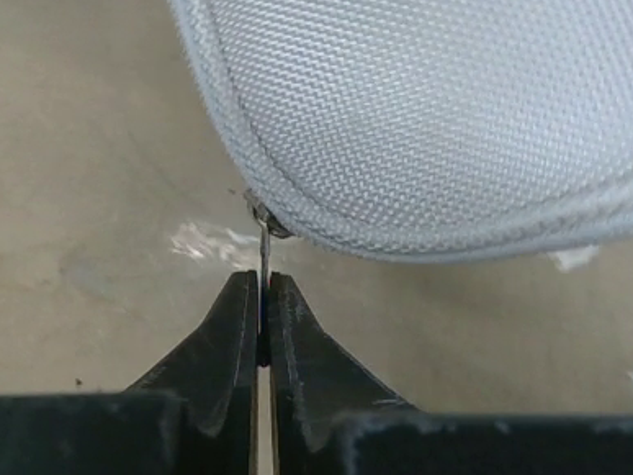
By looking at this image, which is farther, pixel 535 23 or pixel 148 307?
pixel 148 307

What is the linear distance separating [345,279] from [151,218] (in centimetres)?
7.1

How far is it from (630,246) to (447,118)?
0.094 meters

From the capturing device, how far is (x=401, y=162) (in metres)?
0.127

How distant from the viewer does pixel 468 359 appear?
20.2cm

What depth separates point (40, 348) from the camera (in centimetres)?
23.4

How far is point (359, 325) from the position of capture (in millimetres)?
208

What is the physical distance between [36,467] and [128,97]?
20.3cm

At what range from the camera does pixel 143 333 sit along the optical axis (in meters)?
0.225

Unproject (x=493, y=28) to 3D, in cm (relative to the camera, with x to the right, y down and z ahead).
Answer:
(3.4, -4.0, 12.5)

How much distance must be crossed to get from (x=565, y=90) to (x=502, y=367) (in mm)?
102

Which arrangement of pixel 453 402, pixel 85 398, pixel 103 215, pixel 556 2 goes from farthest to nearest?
pixel 103 215 > pixel 453 402 > pixel 556 2 > pixel 85 398

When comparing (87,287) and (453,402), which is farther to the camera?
(87,287)

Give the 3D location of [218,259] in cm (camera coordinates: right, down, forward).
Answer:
(-3.3, 0.7, 21.7)

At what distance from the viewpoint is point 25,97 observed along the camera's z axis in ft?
0.745

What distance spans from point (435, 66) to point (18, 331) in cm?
18.7

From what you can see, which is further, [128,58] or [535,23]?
[128,58]

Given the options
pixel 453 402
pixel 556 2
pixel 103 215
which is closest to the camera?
pixel 556 2

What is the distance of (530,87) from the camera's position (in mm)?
124

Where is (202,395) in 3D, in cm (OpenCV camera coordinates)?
(-1.4, 1.9, 7.9)

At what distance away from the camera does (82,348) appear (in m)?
0.230

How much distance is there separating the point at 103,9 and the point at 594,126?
0.169 m

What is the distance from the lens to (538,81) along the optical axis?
0.407 feet
